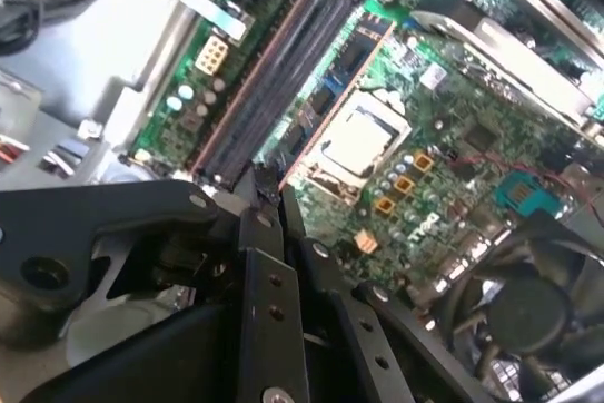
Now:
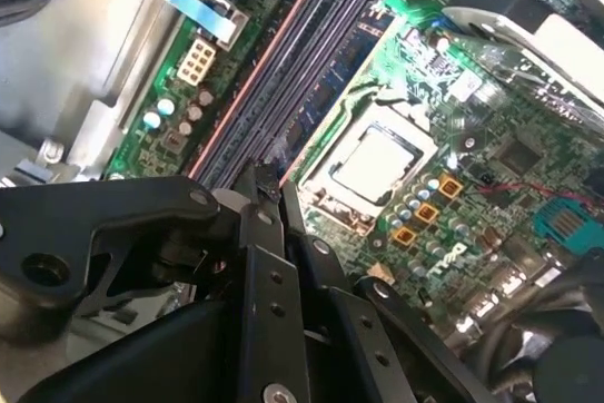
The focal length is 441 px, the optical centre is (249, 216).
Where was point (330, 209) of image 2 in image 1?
[322, 181]
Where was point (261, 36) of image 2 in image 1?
[265, 34]
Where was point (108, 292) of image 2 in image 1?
on the gripper
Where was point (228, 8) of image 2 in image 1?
[239, 11]
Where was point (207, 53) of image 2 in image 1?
[220, 48]
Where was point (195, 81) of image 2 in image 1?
[210, 71]
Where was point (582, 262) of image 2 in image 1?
[528, 221]
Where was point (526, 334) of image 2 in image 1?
[485, 284]
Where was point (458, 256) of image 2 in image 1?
[433, 224]
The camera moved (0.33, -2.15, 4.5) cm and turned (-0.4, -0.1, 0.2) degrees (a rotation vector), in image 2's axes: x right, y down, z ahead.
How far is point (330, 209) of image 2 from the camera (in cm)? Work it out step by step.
Match in image 1: (322, 181)
Lens distortion: small
With the camera's turn undone = (322, 181) rotated by (0.4, 0.1, -0.2) degrees = (323, 178)
Parallax in y = 178 - 209 = -31 px
Pixels from centre = 178 - 216 = -38 px
Depth = (focal length × move down - pixels from centre × move ahead) / parallax = (441 × (-2.15) - (-38) × 4.5) / (-31) = (-948.15 - (-171)) / (-31) = -777.15 / (-31) = 25.1 cm
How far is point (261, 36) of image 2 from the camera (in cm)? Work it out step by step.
Match in image 1: (265, 34)
Lens distortion: small
With the camera's turn undone = (265, 34) rotated by (0.4, 0.1, -0.2) degrees = (265, 30)
Parallax in y = 30 - 36 = -6 px, too small to triangulate
Estimated depth ≈ 19.7 cm
